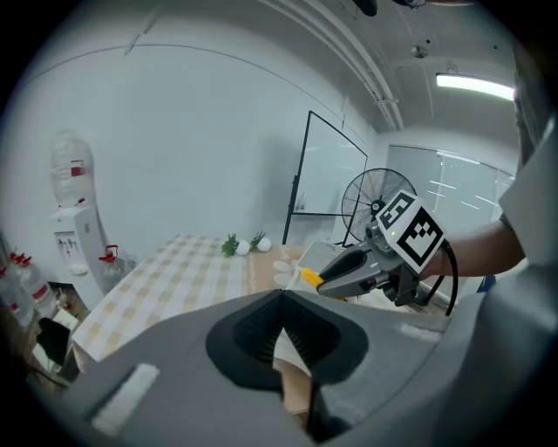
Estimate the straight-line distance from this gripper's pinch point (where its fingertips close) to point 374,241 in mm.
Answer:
145

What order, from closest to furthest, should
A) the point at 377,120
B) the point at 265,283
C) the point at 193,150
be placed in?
the point at 265,283, the point at 193,150, the point at 377,120

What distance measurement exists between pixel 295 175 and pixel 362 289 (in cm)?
124.8

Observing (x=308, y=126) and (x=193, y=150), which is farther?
(x=308, y=126)

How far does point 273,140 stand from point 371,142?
205.4cm

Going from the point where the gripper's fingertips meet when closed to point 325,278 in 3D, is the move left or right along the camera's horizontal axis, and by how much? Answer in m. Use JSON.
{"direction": "right", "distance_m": 0.077}

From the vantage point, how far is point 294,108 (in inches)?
39.05

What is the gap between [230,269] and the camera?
0.42 metres

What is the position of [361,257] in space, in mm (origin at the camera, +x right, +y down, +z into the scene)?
(141, 55, 197)

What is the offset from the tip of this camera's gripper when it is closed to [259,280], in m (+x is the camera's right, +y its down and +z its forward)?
(-0.065, 0.123, 0.286)

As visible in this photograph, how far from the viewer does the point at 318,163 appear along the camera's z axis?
1.03 metres

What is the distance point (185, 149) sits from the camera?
2.359 ft

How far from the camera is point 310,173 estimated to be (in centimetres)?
101.9

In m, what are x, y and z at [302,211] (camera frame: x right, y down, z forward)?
(0.206, -0.112, 1.089)

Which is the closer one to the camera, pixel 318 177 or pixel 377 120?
pixel 318 177

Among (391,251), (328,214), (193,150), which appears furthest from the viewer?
(328,214)

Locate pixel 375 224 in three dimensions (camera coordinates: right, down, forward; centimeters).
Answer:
(14.3, 0.0, 16.7)

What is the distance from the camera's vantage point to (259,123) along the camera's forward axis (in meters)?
0.91

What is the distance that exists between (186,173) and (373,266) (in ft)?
3.54

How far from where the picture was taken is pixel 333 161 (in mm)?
1106

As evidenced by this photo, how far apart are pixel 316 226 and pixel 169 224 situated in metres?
1.57

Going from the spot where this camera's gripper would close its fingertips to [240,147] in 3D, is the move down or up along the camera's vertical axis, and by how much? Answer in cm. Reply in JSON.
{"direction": "up", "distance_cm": 65.3}

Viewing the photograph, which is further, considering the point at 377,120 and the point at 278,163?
the point at 377,120

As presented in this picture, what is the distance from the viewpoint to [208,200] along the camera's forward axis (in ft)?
3.07

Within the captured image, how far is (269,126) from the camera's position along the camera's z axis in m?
0.95

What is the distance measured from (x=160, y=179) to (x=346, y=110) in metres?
2.21

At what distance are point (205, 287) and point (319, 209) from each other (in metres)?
1.12
